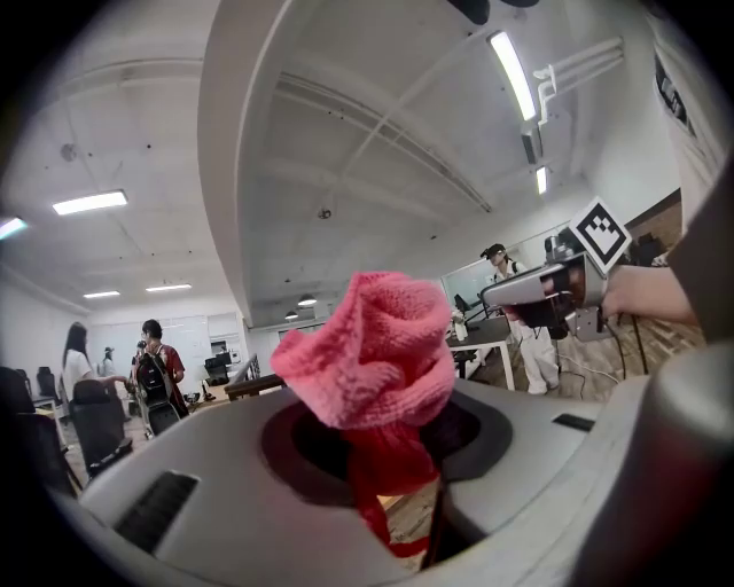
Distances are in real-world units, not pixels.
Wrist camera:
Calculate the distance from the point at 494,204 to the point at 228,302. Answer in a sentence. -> The real-world distance between the point at 494,204 and the point at 228,302 is approximately 26.7 feet.
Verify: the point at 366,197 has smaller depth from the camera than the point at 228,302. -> yes
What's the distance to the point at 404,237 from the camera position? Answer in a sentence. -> The point at 404,237 has a depth from the camera of 16.9 feet.
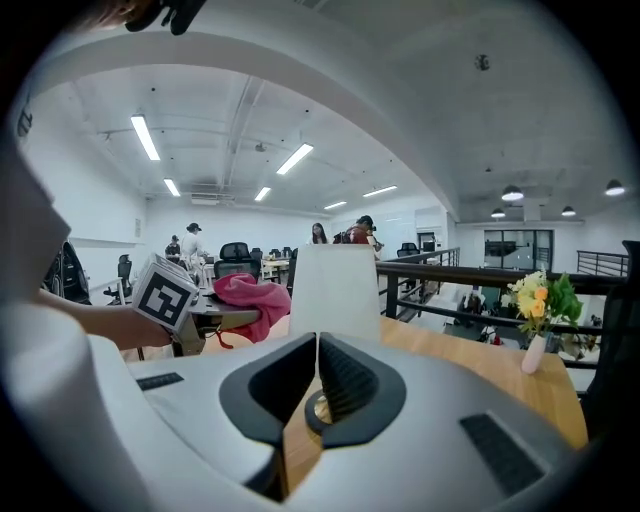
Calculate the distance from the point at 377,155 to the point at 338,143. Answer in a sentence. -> The real-world distance between the point at 377,155 and the point at 338,143 is approximately 4.0 feet.
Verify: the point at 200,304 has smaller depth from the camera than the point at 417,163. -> yes
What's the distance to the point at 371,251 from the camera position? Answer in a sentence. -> The point at 371,251 has a depth from the camera of 0.7 feet.
